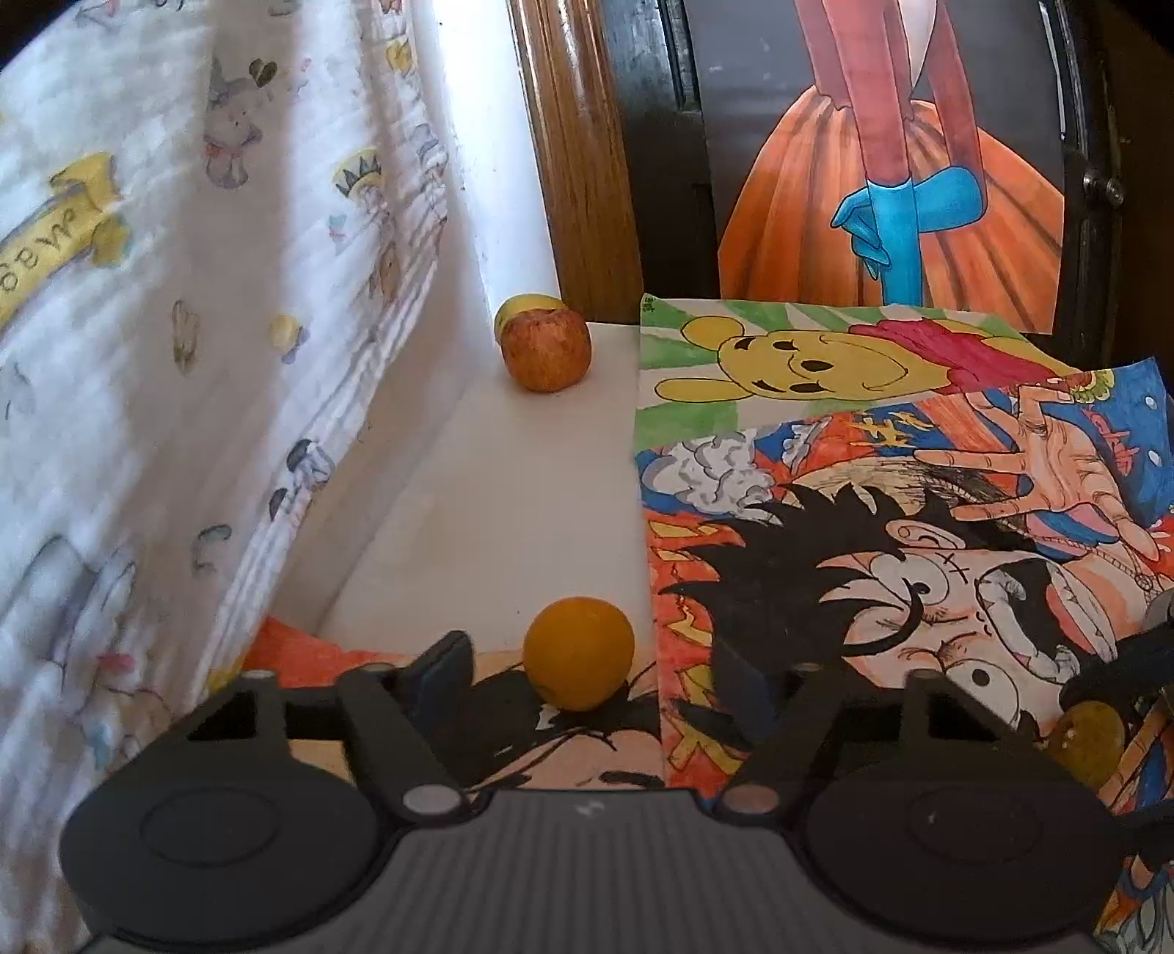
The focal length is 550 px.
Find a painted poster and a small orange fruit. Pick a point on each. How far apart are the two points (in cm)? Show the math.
Painted poster: at (886, 160), depth ≈ 51.5 cm
Small orange fruit: at (580, 643), depth ≈ 14.7 cm
Difference in the image plane ≈ 61.6 cm
Depth difference = 51.5 − 14.7 = 36.8 cm
Distance = √(difference in the image plane² + depth difference²) = √(61.6² + 36.8²) = 71.8 cm
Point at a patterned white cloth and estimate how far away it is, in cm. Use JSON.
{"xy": [221, 194], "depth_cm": 11.8}
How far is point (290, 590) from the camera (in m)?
0.19
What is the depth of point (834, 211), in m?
0.57
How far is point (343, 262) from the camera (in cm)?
18.2
